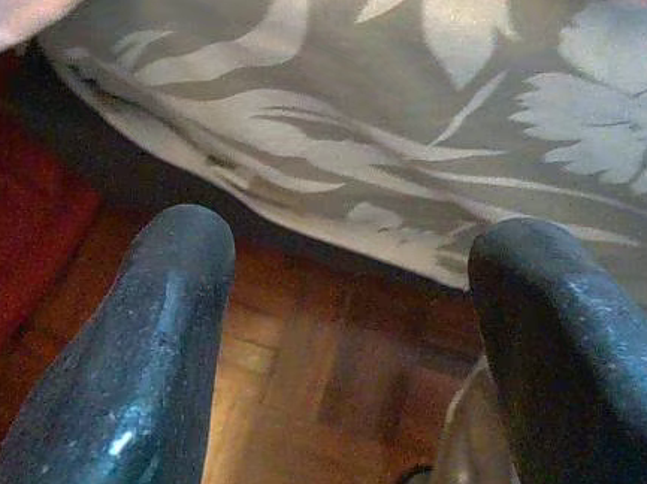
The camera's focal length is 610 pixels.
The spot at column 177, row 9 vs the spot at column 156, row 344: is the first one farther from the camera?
Yes.

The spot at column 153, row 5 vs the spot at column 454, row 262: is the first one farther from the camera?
No.

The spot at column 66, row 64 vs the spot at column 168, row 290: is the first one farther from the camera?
Yes.

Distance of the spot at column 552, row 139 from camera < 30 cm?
Yes.

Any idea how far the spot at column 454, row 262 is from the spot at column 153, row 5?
Approx. 21.8 cm.

